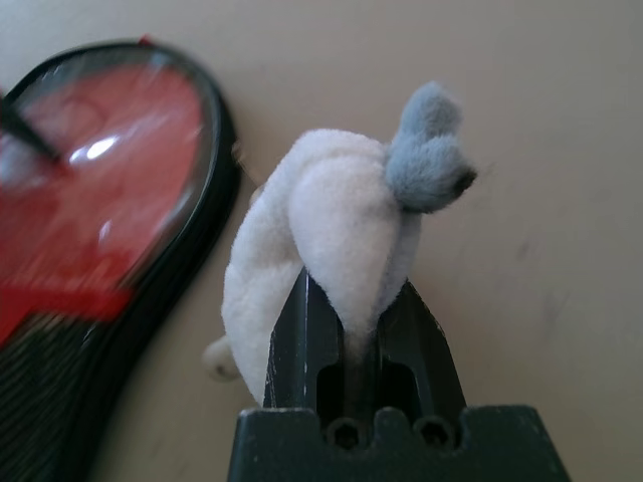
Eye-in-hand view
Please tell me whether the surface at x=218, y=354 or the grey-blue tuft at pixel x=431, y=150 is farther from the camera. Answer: the surface at x=218, y=354
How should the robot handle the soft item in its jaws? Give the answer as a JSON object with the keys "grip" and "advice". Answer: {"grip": "gentle", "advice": "Keep a light, steady hold on the fabric, move slowly, and lower it onto a clear spot before opening the jaws."}
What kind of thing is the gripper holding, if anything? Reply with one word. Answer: Plush
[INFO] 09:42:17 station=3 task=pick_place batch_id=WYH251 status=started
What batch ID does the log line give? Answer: The batch ID is WYH251.
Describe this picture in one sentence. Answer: A dark gripper pinches a soft white and grey-blue plush item above a pale surface, with a red and black object partly in view on the left.
